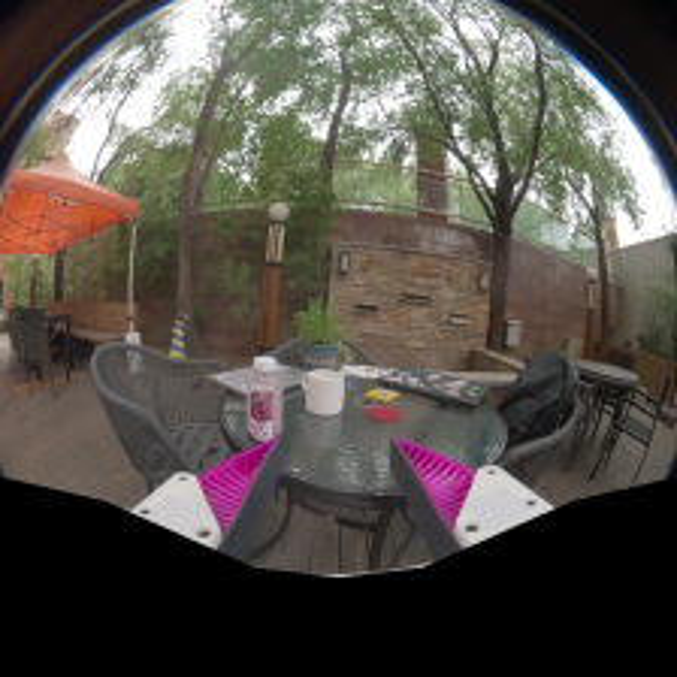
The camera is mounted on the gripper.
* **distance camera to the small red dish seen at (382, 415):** 65 centimetres.
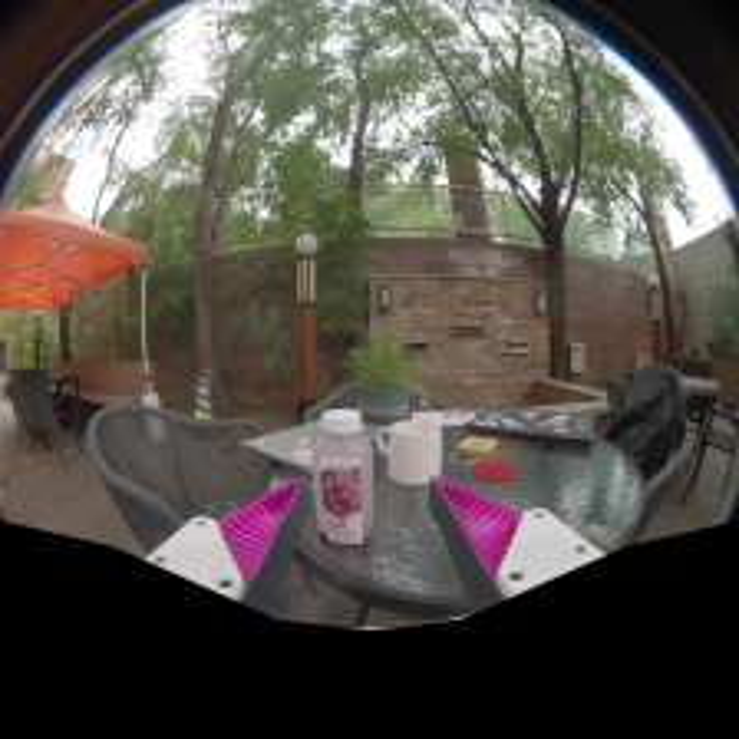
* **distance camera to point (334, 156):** 311 centimetres.
